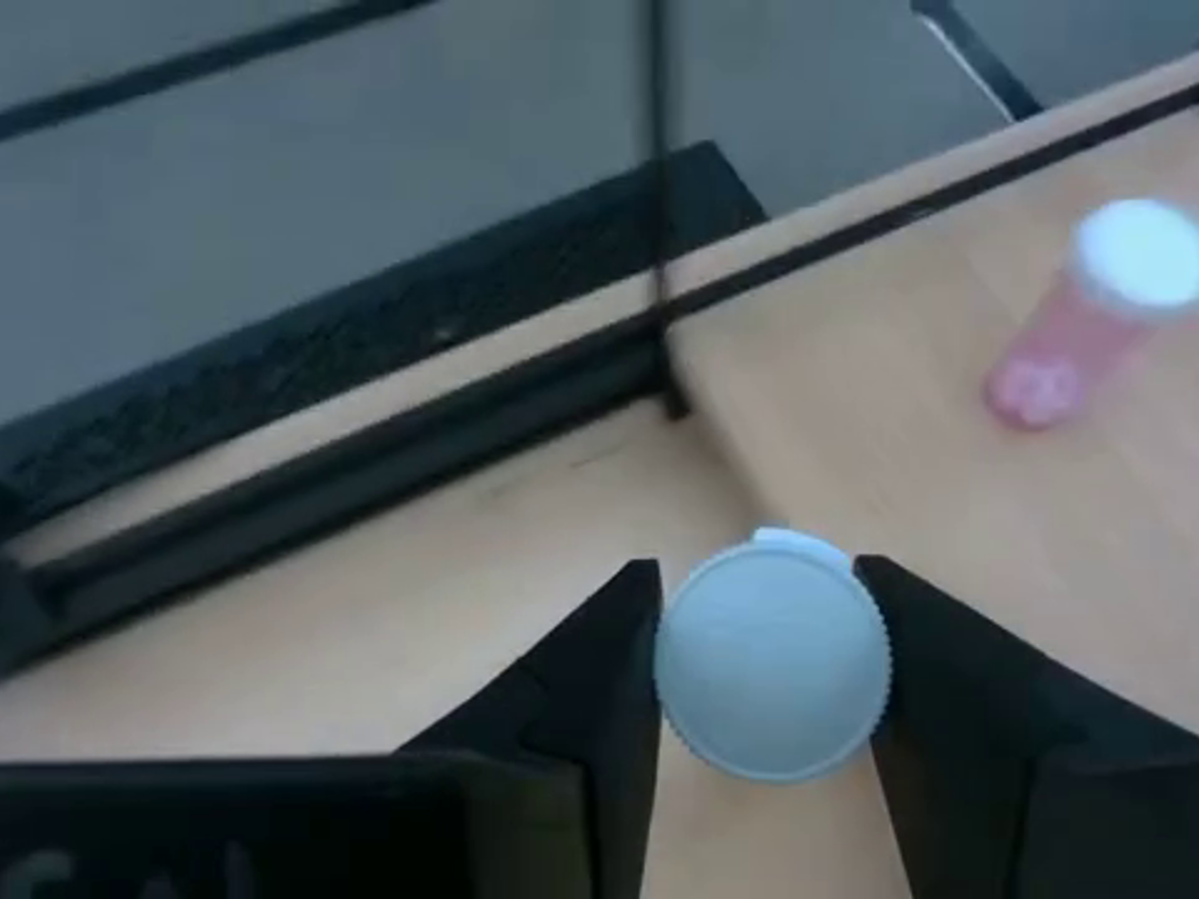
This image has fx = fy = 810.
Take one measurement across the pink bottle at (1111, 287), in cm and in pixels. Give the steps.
Real size ≈ 6.3 cm
Edge pixels: (987, 397), (1192, 217)
Size in pixels = √((1192 - 987)² + (397 - 217)²) = 273 px
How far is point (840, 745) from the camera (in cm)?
8.6
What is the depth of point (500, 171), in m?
1.40
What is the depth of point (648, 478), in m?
0.25
